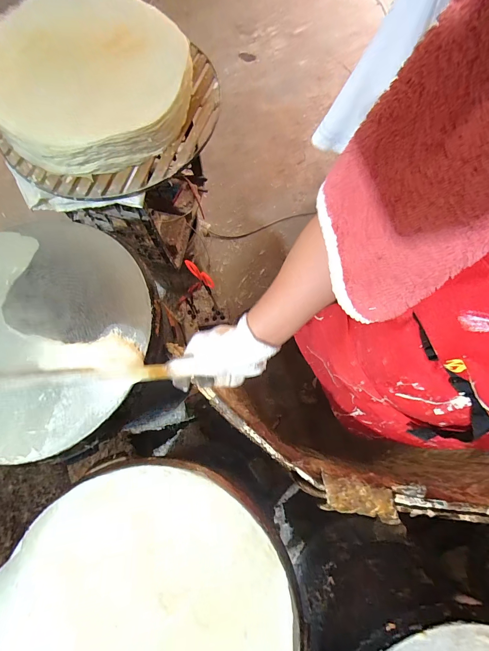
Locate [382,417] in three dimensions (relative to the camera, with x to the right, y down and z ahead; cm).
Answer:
(26.8, 18.0, 60.2)

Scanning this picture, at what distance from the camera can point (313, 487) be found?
503 mm

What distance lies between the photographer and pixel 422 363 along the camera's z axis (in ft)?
1.122

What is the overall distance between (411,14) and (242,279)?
129.4 centimetres

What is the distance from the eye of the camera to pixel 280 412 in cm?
124.4

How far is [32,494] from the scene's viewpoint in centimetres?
75.3

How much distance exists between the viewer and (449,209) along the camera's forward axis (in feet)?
0.503

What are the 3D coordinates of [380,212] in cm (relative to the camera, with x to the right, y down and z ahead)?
(8.7, -7.2, 19.8)

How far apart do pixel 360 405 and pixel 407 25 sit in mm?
584

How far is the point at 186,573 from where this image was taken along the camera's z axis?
39.3 cm

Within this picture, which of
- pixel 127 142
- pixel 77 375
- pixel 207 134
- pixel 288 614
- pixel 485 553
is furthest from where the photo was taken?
pixel 485 553

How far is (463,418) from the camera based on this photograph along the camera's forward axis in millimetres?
351

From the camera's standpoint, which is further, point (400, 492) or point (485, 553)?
point (485, 553)

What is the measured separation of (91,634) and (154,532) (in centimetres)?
12.6

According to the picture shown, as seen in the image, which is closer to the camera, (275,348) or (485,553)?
(275,348)

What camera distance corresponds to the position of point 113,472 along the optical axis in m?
0.425

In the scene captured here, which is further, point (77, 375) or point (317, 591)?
point (317, 591)

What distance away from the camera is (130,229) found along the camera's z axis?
2.806 feet

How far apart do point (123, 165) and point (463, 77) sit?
603mm

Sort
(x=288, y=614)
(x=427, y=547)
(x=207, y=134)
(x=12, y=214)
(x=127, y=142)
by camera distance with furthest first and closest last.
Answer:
(x=12, y=214), (x=427, y=547), (x=207, y=134), (x=127, y=142), (x=288, y=614)

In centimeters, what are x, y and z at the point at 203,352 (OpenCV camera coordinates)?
(-5.4, 3.6, 40.6)

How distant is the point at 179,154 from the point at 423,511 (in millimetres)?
772

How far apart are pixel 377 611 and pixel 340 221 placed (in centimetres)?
55.1
